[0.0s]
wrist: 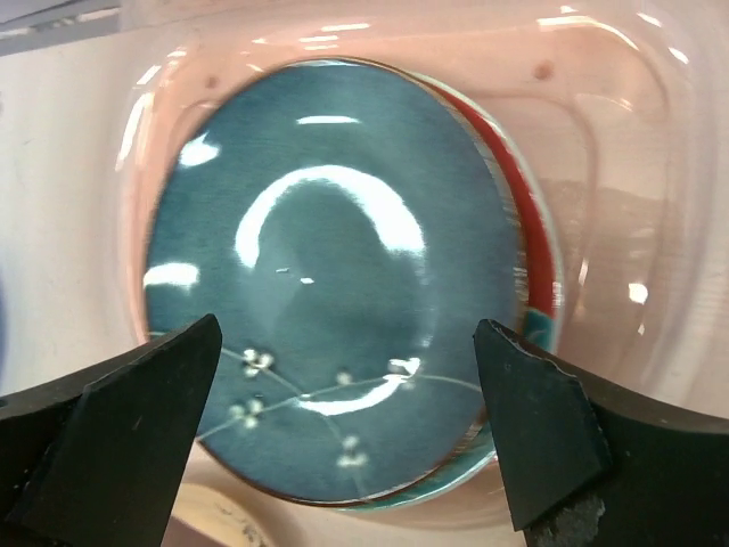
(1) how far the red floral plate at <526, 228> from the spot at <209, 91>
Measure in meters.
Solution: 0.233 m
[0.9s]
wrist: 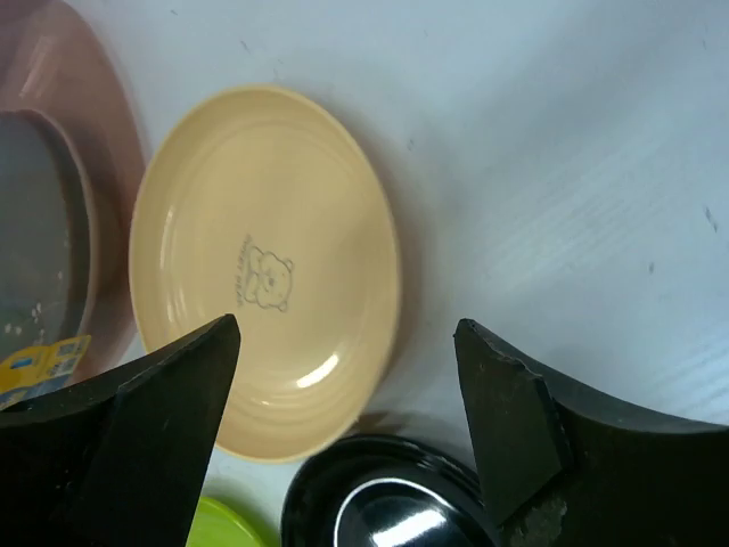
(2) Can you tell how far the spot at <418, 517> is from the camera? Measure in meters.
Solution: 0.210 m
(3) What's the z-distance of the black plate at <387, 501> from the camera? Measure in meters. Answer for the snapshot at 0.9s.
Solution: 0.219 m
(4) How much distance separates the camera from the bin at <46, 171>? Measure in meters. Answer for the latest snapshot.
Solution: 0.312 m
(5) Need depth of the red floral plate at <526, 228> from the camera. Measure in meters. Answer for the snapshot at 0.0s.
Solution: 0.173 m
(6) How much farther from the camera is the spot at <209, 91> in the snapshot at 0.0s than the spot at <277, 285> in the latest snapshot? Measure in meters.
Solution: 0.039 m
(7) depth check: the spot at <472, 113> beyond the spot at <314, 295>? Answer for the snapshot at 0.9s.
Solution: no
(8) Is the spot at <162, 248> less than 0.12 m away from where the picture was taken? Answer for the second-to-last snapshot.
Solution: no
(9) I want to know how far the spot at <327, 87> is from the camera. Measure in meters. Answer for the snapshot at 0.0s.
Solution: 0.201 m
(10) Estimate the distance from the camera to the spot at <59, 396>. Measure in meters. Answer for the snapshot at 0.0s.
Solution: 0.082 m
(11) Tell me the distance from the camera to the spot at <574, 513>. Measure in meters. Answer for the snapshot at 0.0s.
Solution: 0.081 m
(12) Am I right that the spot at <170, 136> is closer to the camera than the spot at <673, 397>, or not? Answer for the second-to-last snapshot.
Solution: no
